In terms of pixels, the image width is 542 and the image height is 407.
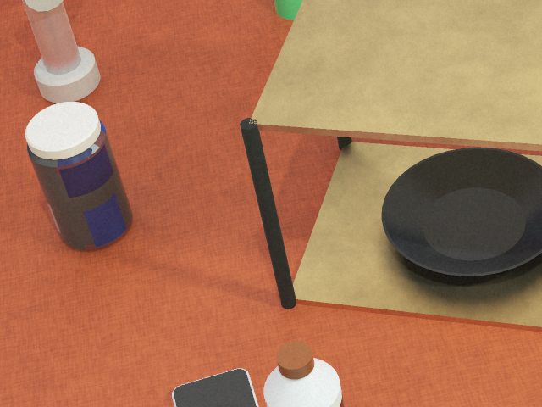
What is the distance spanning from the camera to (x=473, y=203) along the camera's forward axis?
1363 millimetres

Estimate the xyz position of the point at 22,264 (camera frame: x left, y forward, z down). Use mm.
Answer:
(264, 1420, 65)

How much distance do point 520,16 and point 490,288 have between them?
0.262 m

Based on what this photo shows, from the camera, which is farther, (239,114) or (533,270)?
(239,114)

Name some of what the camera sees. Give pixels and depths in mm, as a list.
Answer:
- plate (467, 212): 1355 mm

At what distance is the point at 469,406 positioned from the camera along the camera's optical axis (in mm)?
1197

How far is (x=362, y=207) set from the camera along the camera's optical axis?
54.73 inches

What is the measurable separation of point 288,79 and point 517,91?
20.4cm

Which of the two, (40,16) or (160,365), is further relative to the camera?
(40,16)

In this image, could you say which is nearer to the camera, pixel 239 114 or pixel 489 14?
pixel 489 14

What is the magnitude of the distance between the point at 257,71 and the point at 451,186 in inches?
12.82

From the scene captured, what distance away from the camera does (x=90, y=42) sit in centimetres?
169.2

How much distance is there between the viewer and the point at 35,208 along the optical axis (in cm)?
148.2

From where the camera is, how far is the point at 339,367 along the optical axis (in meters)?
1.252

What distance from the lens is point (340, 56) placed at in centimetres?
120.6

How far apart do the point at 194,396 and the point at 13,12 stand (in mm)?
732

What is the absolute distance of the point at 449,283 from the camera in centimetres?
129.5

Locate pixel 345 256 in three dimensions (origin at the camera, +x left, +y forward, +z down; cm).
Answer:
(-7.5, 134.4, 5.3)
